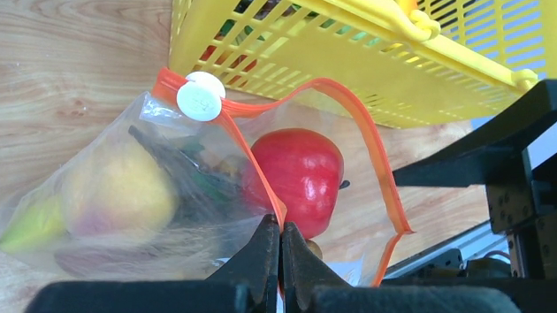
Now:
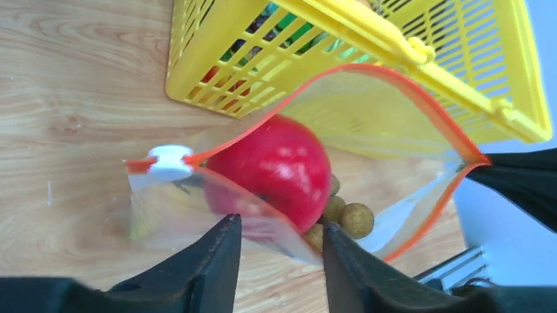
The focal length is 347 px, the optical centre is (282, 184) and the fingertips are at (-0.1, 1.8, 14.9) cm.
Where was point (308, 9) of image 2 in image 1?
out of view
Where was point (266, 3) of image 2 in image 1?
out of view
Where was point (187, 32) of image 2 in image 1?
[183, 8]
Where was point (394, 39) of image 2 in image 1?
[392, 16]
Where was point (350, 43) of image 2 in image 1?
[344, 22]
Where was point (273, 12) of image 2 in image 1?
out of view
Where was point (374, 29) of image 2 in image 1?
[368, 7]
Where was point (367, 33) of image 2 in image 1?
[361, 11]
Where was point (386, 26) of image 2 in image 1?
[383, 2]
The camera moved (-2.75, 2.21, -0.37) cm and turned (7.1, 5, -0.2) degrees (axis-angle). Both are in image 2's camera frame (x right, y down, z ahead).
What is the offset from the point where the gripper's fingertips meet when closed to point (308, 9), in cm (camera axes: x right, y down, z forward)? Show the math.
Match in image 1: out of view, so can't triangulate
Estimated depth ≈ 21.0 cm
Right of the camera = (x - centre x) * depth / focal length = (308 - 282) * 21.0 / 347 = 1.6 cm
Down from the camera = (y - centre y) * depth / focal length = (9 - 184) * 21.0 / 347 = -10.6 cm
Offset = (right, down, depth) - fingertips = (1.6, -10.6, 21.0) - (-0.1, 1.8, 14.9) = (1.7, -12.4, 6.1) cm
Is that point where the fingertips would close? no
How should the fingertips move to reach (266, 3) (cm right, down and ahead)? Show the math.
Match in image 1: out of view, so can't triangulate
Estimated depth ≈ 21.6 cm
Right of the camera = (x - centre x) * depth / focal length = (266 - 282) * 21.6 / 347 = -1.0 cm
Down from the camera = (y - centre y) * depth / focal length = (3 - 184) * 21.6 / 347 = -11.3 cm
Offset = (right, down, depth) - fingertips = (-1.0, -11.3, 21.6) - (-0.1, 1.8, 14.9) = (-0.9, -13.1, 6.7) cm
Is that point where the fingertips would close? no
